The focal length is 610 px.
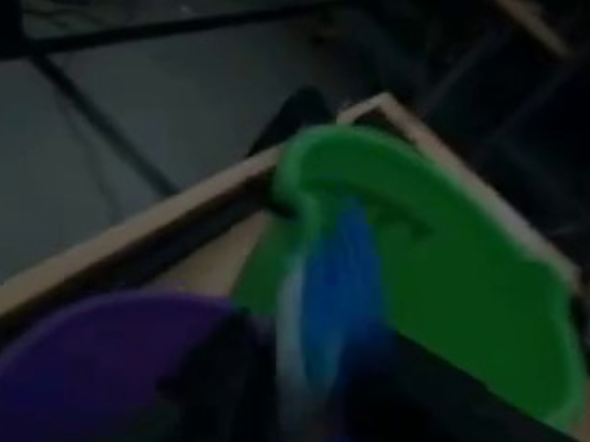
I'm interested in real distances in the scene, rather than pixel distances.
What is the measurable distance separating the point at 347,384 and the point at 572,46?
256.1cm

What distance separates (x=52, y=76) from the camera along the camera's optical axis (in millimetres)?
1796

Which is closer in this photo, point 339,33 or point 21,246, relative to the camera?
point 21,246

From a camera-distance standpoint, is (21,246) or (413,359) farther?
(21,246)

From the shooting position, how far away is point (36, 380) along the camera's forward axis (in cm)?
16.6

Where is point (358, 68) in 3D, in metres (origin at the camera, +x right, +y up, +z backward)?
(0.324, 0.796, -3.261)

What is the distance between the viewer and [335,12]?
3.432 m

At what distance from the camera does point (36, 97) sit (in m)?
1.693

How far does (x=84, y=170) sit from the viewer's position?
160.9 cm

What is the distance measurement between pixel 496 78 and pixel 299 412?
294.6 cm

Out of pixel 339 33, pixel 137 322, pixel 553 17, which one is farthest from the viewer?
pixel 339 33

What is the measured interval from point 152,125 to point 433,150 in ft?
4.482

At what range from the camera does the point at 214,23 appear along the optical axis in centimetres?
266.5

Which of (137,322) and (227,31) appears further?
(227,31)

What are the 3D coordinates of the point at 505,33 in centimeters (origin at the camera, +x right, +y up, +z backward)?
(86.9, 78.0, -262.4)

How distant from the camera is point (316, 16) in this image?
3407 mm

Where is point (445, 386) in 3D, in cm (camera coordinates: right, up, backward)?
(1.8, -2.0, -7.6)

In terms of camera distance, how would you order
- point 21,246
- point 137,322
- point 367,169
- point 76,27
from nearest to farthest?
point 137,322, point 367,169, point 21,246, point 76,27

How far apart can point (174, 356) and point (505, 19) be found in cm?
268.0

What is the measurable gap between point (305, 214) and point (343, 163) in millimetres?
96

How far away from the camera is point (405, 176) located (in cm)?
33.6

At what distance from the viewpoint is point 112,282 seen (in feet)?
1.090
